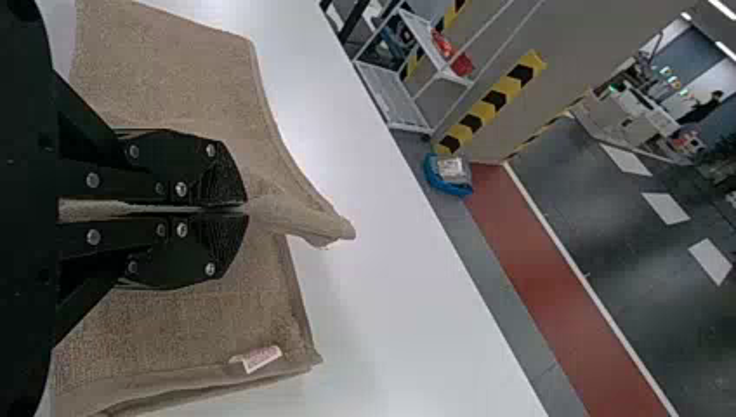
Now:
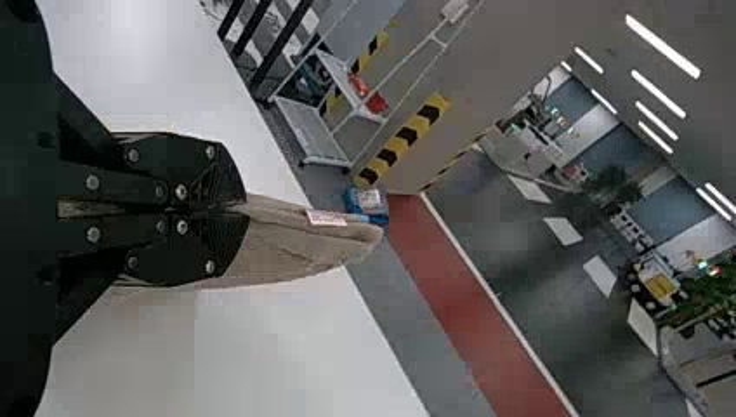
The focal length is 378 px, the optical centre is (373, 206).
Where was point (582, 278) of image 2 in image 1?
[687, 262]
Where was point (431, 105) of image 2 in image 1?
[524, 64]
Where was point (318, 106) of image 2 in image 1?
[398, 70]
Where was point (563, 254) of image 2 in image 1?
[664, 235]
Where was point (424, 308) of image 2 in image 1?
[505, 283]
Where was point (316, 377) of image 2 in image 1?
[428, 358]
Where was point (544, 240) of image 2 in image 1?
[642, 218]
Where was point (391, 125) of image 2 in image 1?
[477, 89]
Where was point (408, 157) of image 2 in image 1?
[494, 123]
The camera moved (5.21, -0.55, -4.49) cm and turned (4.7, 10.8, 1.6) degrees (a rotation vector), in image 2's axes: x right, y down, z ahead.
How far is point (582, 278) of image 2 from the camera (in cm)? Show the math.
Match in image 1: (687, 262)
Lens distortion: small
With the camera's turn undone = (687, 262) rotated by (-4.7, -10.8, -1.6) degrees = (587, 278)
Shift in x = 587 − 582 = 5 px, too small to triangulate
Depth ≈ 511.5 cm
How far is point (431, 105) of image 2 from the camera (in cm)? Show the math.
Match in image 1: (524, 64)
Lens distortion: small
With the camera's turn undone = (524, 64) rotated by (-4.7, -10.8, -1.6) degrees = (440, 102)
Shift in x = 440 − 431 = 9 px, too small to triangulate
Depth ≈ 221.7 cm
